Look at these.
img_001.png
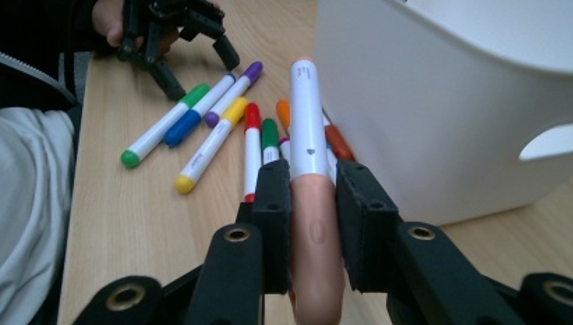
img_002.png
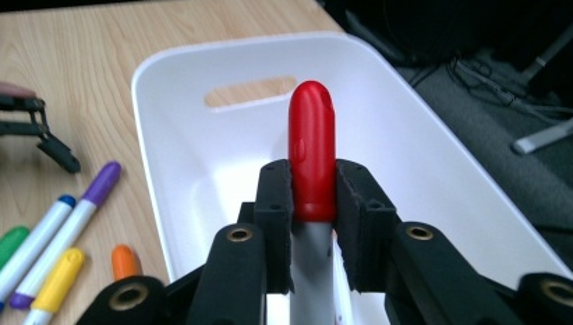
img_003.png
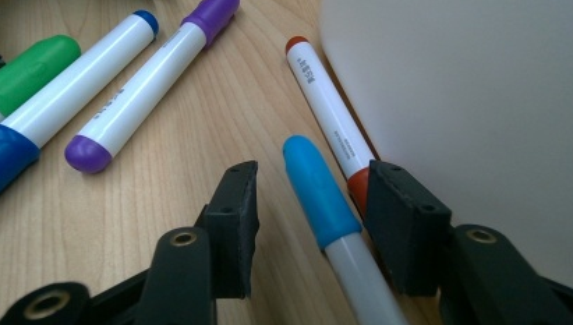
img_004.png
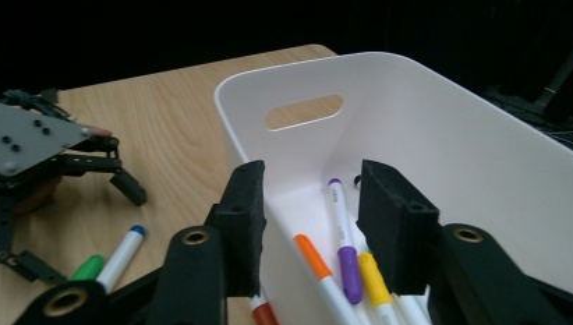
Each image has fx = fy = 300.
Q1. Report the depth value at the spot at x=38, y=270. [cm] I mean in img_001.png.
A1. 24.0 cm.

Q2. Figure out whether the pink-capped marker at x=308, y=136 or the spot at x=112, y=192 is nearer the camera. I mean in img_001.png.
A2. The pink-capped marker at x=308, y=136.

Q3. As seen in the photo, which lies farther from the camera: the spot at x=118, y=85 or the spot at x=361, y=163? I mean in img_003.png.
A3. The spot at x=118, y=85.

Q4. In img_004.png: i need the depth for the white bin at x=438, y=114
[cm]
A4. 25.5 cm.

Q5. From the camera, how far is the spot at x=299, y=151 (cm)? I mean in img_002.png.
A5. 10.2 cm.

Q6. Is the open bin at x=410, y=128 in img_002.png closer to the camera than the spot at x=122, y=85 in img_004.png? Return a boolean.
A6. True

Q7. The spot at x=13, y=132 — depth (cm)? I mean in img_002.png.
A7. 25.1 cm.

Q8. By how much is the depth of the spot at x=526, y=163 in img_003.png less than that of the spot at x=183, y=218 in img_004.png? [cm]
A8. 23.4 cm.

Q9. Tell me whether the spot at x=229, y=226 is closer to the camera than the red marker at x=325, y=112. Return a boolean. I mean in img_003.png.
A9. True

